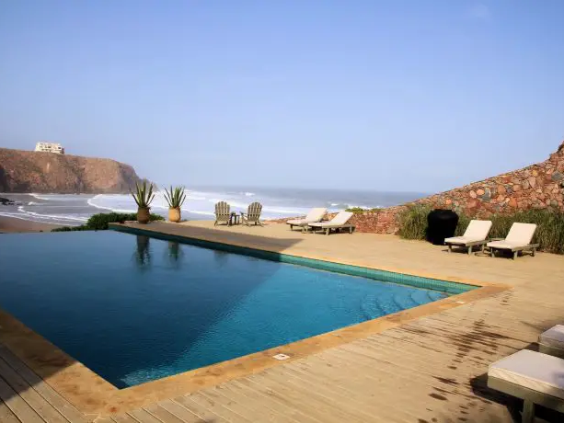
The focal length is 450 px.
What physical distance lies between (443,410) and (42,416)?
6.94ft

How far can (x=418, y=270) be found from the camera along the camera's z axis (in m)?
6.95

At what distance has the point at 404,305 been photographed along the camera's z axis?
5919mm

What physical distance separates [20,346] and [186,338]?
5.55 ft

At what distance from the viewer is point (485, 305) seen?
492 cm

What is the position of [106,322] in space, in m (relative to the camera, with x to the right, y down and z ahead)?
(-2.02, 1.28, 5.29)

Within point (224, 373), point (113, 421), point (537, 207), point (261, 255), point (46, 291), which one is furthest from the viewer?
point (537, 207)

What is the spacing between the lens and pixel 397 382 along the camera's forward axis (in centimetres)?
287

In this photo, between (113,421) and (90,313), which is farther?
(90,313)

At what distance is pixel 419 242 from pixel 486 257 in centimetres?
221

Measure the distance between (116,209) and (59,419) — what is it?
39.0 metres

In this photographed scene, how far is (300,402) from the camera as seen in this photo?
2.55 m

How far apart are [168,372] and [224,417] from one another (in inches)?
70.0

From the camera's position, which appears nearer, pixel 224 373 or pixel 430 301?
pixel 224 373

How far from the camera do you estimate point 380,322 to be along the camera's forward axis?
4.26 meters

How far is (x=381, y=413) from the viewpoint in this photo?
2429 mm

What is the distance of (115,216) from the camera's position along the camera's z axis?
15.0m

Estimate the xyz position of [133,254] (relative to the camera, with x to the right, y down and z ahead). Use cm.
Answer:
(-317, 92, 979)

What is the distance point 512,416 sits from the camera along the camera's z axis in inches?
95.9

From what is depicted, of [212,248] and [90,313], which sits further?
[212,248]

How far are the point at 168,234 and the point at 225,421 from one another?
998 centimetres

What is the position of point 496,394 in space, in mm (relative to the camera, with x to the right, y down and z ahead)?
(1288, 1103, 2690)

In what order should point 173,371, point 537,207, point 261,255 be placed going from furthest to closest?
point 537,207 > point 261,255 > point 173,371
